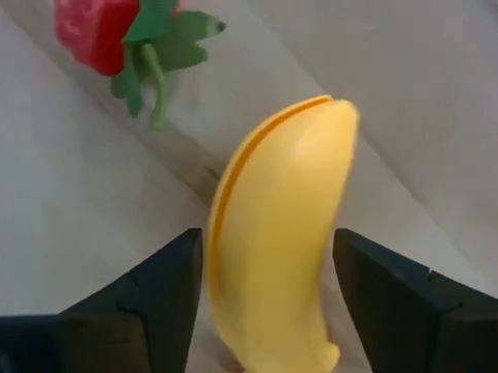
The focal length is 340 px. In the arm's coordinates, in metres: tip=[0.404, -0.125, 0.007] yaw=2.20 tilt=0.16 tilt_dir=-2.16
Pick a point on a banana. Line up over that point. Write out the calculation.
Banana: pixel (272, 244)
Spot straight below the gripper: (278, 242)
Gap right in the image ≈ -0.003 m
Gap up in the image ≈ 0.006 m
Image right, in the arm's axes = (cos(yaw), sin(yaw)) = (cos(2.20), sin(2.20)) = (-0.589, 0.808)
Image up, in the arm's axes = (-sin(yaw), cos(yaw)) = (-0.808, -0.589)
Move = gap right * image right + gap up * image up = -0.003 * (-0.589, 0.808) + 0.006 * (-0.808, -0.589) = (-0.003, -0.006) m
Goal = tip + move = (0.404, -0.125) + (-0.003, -0.006) = (0.401, -0.131) m
Distance to move = sqrt((-0.003)^2 + (-0.006)^2) = 0.007 m
Lined up before moving (within 0.02 m)? 0.007 < 0.02, so yes
